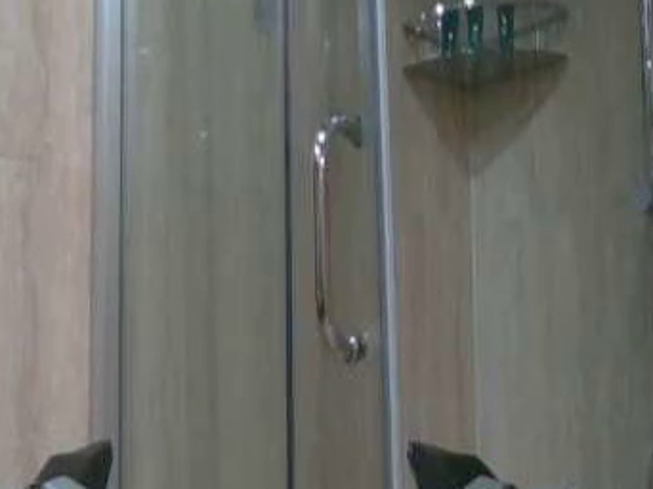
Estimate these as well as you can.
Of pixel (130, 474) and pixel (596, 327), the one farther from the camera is pixel (596, 327).
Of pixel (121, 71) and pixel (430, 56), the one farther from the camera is pixel (430, 56).
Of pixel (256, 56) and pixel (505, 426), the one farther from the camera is pixel (505, 426).
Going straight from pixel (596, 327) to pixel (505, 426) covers two hundred twenty-eight millimetres.
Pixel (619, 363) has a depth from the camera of one thousand one hundred forty-two millimetres.
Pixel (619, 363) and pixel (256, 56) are eight hundred twenty-four millimetres apart.
